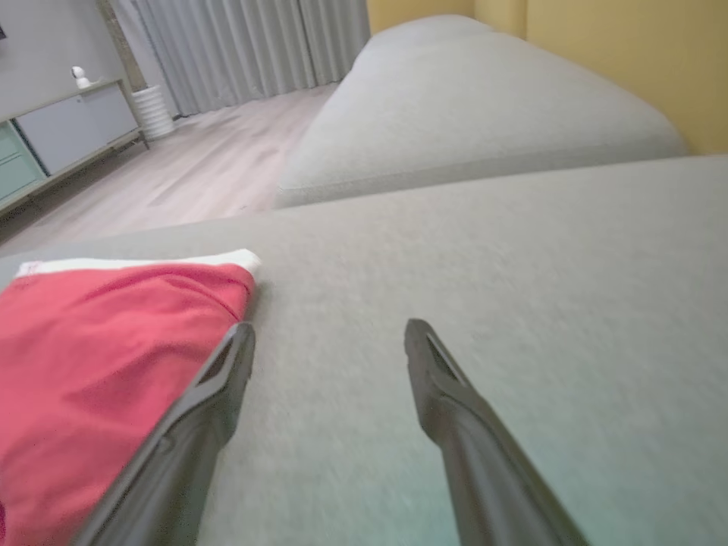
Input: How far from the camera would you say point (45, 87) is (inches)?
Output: Close to 85.2 inches.
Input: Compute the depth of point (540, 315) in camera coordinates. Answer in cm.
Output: That's 18.6 centimetres.
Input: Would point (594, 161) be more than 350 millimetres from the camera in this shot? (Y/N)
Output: Y
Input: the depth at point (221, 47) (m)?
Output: I'd say 3.268 metres.
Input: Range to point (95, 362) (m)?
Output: It's roughly 0.145 metres from the lens.
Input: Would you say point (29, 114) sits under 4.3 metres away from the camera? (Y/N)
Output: Y
